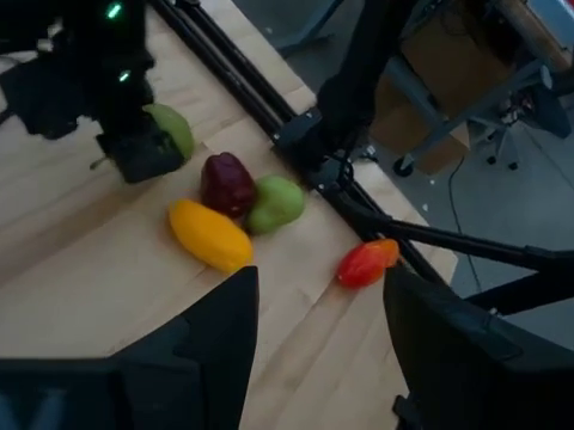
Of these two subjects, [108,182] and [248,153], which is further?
[248,153]

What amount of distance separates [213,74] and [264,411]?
0.508m

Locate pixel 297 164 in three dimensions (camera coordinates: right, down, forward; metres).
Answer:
(0.016, -0.083, 0.631)

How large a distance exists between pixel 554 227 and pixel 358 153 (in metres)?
3.372

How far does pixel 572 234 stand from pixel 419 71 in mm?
2465

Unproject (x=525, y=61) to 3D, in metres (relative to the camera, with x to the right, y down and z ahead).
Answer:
(1.266, -0.817, 2.034)

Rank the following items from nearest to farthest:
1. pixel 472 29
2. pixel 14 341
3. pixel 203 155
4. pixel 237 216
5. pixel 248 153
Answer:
pixel 14 341 → pixel 237 216 → pixel 203 155 → pixel 248 153 → pixel 472 29

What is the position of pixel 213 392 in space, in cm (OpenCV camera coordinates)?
(-1.2, 2.9, 6.3)

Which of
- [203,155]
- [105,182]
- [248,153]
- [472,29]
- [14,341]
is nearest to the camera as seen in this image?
[14,341]

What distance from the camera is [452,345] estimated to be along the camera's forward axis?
0.230 ft

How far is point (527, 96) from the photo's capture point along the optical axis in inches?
147.21

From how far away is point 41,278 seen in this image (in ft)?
1.227

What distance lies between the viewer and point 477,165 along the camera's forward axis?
9.935 feet

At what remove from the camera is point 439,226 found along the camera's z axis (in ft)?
7.681

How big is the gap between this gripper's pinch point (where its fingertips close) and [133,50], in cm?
27.3

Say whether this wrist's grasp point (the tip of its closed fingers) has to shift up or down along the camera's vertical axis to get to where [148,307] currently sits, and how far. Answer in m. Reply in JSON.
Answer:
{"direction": "down", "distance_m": 0.080}

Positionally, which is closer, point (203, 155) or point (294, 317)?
point (294, 317)

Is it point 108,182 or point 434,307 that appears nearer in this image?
point 434,307

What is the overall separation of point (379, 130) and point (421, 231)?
1889mm

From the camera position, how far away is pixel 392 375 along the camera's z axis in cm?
56.2

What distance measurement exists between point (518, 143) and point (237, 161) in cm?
403.2

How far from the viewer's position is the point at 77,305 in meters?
0.381

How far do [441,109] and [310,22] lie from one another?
35.83 inches

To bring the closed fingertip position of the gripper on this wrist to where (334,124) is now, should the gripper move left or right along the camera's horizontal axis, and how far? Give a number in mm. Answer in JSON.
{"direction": "right", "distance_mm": 55}

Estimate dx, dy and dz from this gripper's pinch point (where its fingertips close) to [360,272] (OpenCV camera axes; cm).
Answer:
(9.5, 6.4, 45.1)

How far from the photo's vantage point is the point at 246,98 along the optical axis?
642mm

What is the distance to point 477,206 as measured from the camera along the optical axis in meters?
2.719
